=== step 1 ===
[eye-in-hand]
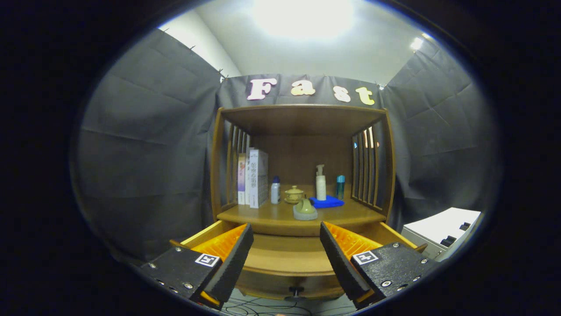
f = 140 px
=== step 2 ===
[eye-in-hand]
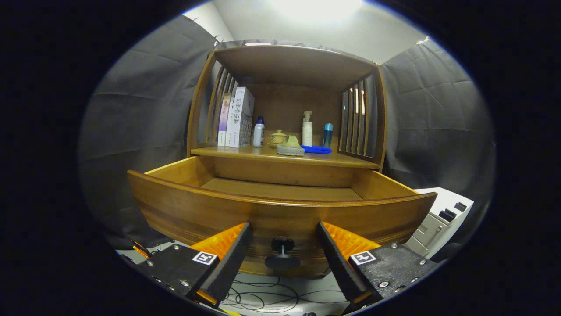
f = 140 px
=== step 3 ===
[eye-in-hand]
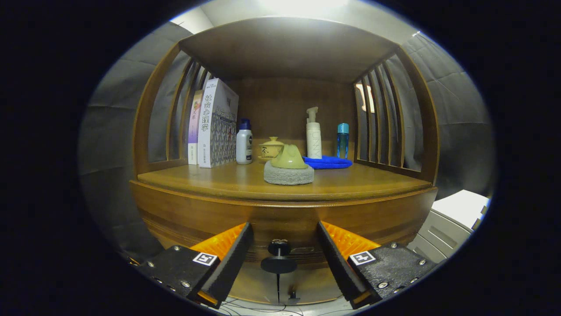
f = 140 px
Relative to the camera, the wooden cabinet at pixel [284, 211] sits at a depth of 14.3 centimeters.
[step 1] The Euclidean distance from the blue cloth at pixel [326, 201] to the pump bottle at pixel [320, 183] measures 10.7 centimeters.
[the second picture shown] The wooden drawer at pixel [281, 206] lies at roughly 13.8 centimeters from the camera.
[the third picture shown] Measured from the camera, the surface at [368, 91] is 35.7 centimeters away.
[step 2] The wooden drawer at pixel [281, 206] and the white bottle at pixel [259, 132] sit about 45.0 centimeters from each other.
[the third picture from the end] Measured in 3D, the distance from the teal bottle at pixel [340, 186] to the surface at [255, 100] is 109.5 centimeters.
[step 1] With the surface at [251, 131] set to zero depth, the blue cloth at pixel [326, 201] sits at -11.0 centimeters.
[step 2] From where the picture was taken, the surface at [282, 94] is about 63.1 centimeters away.
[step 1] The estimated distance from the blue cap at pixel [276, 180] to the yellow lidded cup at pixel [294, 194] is 10.0 centimeters.
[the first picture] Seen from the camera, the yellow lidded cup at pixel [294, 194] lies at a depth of 59.0 centimeters.
